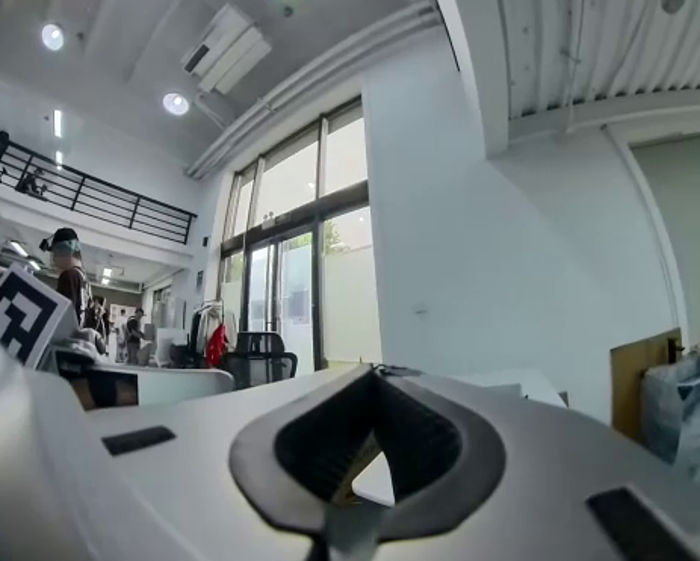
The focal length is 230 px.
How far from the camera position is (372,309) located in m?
2.334

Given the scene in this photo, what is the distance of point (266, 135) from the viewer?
147.38 inches

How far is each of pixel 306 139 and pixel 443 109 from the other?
2.572 m

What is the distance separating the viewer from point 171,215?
458.6 cm

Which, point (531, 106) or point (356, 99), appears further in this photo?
point (356, 99)

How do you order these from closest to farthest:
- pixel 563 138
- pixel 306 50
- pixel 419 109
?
pixel 563 138
pixel 419 109
pixel 306 50

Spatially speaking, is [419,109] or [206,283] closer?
[419,109]

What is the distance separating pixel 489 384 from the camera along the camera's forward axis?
41.37 inches

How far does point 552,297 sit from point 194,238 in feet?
20.777

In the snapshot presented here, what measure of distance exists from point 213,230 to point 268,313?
2.459 m

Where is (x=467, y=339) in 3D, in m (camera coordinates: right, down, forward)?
(0.842, 0.445, 1.521)

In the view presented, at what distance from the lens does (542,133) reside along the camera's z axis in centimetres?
120.7

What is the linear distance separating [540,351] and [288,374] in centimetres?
171.0

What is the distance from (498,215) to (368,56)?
3.144m

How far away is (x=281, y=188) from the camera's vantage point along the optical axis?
3.642m

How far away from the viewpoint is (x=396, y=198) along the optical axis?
1991mm

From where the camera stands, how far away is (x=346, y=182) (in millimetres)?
2813

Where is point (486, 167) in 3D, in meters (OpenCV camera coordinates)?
(1.118, -0.922, 1.542)

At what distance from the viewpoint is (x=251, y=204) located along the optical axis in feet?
13.011

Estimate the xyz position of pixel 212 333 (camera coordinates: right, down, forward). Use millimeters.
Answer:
(-2050, 818, 3197)

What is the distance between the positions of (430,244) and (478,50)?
4.490 feet

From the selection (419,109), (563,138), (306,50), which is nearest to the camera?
(563,138)

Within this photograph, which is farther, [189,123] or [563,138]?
[189,123]
